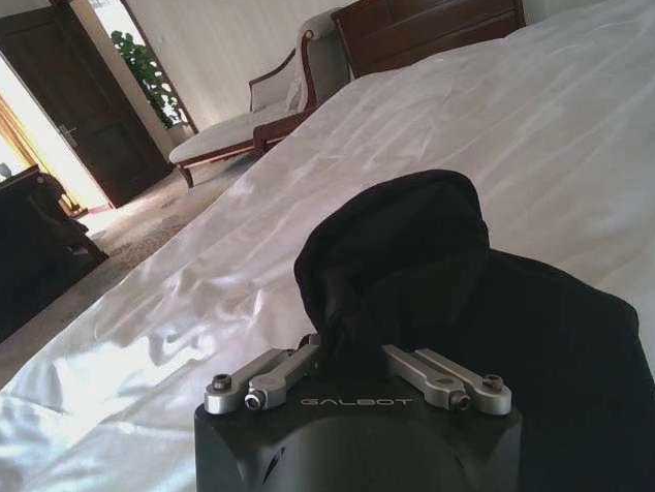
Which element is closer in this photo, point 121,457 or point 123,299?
point 121,457

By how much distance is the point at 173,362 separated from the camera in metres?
0.471

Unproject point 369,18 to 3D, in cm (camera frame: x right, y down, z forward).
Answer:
(28.4, -154.5, 273.3)

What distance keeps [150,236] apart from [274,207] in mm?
2694

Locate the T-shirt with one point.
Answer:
(400, 266)

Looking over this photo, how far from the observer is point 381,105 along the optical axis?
1.067 metres

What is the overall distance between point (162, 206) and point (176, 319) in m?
3.485

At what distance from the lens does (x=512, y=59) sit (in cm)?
94.3

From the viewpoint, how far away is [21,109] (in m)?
3.838

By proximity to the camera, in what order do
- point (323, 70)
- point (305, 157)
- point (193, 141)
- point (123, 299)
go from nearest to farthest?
point (123, 299), point (305, 157), point (323, 70), point (193, 141)

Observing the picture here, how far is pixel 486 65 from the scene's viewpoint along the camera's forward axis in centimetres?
100.1

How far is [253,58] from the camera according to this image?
3.705 meters

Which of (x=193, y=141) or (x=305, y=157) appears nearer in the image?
(x=305, y=157)

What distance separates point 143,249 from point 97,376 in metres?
2.649

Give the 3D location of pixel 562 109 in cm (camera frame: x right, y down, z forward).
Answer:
(36.1, -21.0, 62.1)

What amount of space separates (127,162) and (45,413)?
4610mm

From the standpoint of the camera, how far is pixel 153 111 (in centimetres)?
488.4

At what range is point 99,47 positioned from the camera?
4.365m
